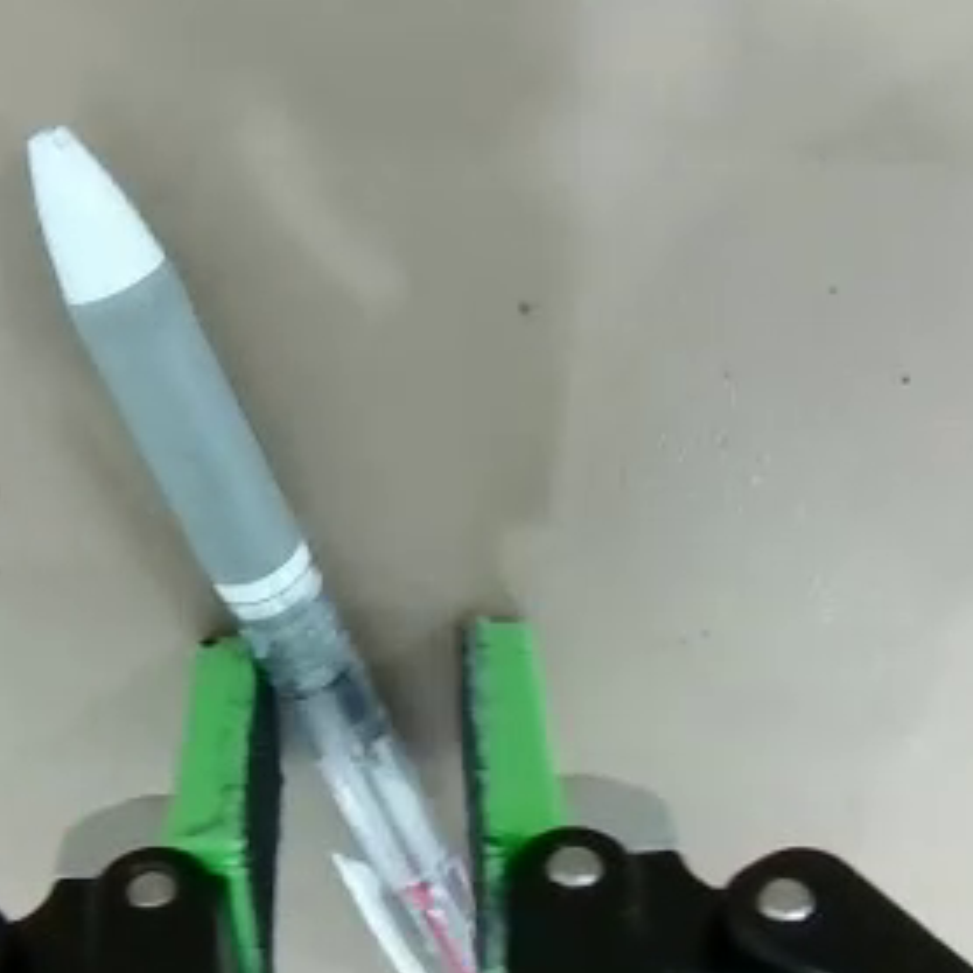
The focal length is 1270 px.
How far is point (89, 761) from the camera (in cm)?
16.0
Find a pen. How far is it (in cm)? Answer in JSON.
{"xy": [127, 302], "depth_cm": 12.2}
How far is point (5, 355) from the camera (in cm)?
13.2
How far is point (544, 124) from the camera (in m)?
0.12
